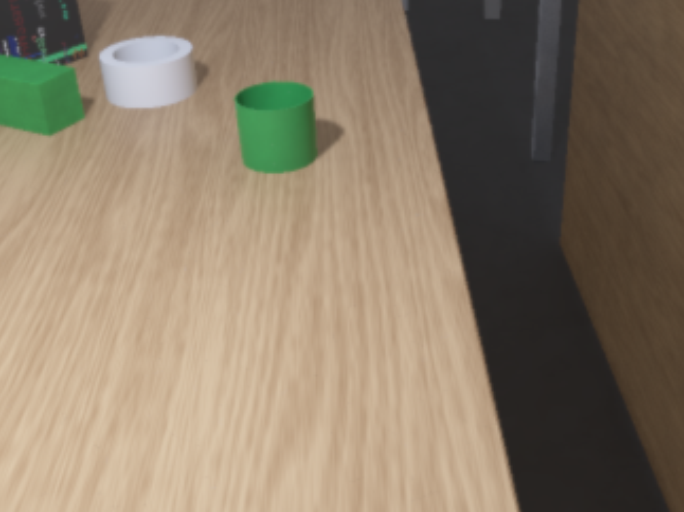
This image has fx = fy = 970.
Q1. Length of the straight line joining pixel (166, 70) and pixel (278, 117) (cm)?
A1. 24 centimetres.

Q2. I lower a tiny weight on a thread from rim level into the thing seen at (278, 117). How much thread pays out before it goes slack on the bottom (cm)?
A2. 6 centimetres.

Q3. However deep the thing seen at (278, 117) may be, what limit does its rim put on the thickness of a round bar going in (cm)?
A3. 7 centimetres.

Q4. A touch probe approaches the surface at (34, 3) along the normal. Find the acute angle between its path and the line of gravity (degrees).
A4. 90 deg.

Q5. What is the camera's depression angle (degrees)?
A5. 31 deg.

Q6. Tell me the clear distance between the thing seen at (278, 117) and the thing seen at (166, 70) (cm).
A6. 15 centimetres.

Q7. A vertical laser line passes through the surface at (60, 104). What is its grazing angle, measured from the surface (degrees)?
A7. 0 deg.

